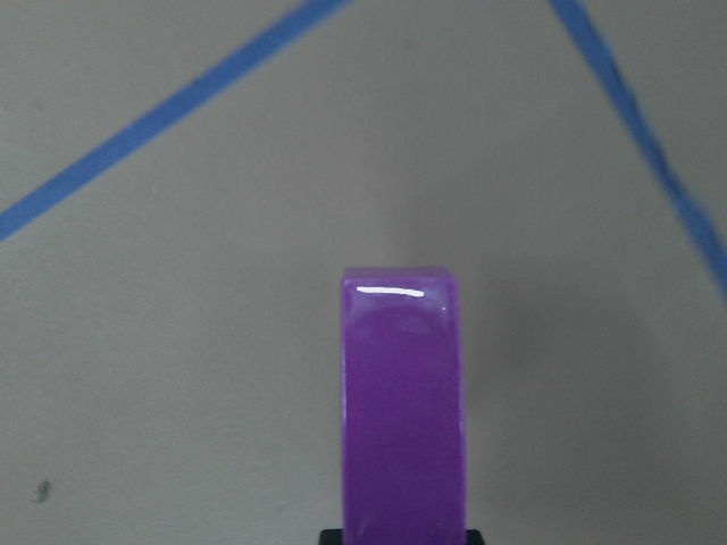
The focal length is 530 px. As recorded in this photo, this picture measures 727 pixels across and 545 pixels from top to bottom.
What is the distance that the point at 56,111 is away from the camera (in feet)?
0.780

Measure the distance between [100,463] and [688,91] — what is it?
0.306 meters

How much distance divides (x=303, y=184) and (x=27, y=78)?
13.6 centimetres

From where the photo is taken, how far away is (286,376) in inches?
9.19

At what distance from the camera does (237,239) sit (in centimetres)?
23.4

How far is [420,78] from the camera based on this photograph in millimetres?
228

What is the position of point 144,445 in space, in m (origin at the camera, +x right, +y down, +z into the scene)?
(-0.098, 0.077, 0.237)

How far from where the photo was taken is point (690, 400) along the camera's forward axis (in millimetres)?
222

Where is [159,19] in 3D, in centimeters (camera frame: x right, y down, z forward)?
(-9.1, -11.4, 23.5)

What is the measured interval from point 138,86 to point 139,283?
3.46 inches

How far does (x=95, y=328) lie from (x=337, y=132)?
0.140 m

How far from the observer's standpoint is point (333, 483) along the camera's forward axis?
0.233m

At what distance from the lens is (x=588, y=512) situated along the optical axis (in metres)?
0.226

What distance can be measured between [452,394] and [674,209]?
0.158m

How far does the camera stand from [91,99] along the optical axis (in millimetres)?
237

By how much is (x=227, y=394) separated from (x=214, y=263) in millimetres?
58

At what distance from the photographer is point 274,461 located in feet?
0.768

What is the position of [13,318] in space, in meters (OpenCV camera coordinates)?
(-0.159, 0.020, 0.239)
